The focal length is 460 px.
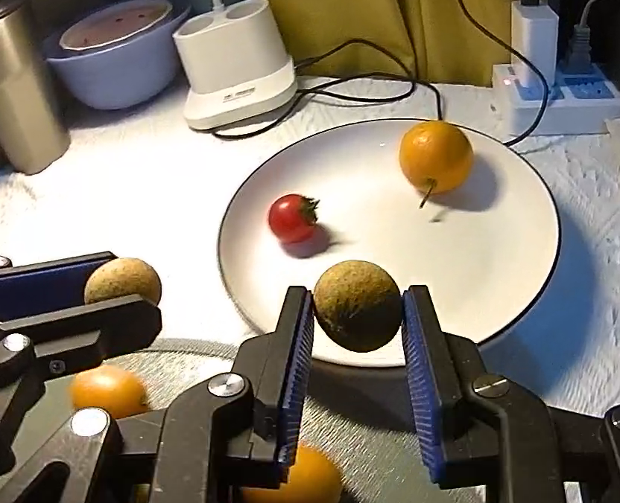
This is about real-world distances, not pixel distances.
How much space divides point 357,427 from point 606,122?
27.0 centimetres

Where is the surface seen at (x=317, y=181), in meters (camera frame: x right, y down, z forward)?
(0.004, -0.044, 0.287)

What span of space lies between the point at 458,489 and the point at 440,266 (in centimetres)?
11.6

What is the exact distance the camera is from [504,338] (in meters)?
0.201

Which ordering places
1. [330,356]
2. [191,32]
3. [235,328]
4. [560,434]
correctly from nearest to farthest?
[560,434] < [330,356] < [235,328] < [191,32]

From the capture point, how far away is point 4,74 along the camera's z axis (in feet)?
0.978

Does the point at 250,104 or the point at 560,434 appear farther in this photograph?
the point at 250,104

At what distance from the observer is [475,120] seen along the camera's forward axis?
0.326 meters

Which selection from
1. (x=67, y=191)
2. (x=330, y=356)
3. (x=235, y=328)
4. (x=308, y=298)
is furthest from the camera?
(x=67, y=191)

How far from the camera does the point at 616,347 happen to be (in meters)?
0.181

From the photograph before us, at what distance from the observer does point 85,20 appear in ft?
1.347

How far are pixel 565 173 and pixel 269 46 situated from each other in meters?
0.267

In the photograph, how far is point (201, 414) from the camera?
0.077 meters

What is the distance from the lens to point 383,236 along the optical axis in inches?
10.02

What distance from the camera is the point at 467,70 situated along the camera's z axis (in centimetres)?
35.6

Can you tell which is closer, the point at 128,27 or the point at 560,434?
the point at 560,434

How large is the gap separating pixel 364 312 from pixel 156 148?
308 mm

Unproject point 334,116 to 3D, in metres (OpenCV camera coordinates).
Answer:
(0.020, -0.109, 0.360)

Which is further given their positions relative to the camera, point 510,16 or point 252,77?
point 252,77

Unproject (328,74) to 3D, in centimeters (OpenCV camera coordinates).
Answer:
(1.6, -16.9, 41.4)

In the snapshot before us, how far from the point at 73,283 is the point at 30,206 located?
247mm

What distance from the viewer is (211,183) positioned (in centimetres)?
32.5

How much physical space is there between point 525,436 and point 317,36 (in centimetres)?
39.6
